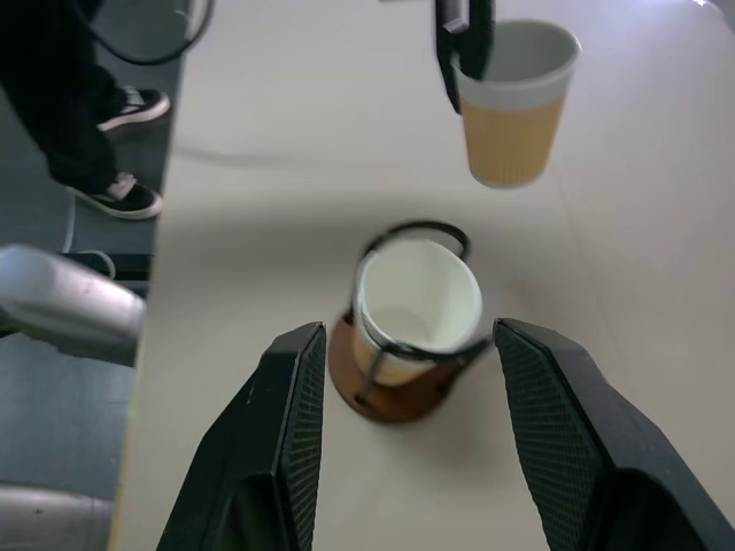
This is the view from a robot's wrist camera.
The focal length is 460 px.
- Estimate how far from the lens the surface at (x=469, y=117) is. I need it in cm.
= 28.7
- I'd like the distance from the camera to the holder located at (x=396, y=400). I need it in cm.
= 32.8
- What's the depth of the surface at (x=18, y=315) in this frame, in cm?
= 39.3
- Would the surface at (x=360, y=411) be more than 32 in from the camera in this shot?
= no
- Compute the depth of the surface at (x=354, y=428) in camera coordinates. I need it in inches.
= 12.7
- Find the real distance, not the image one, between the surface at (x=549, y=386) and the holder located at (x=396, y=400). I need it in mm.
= 265
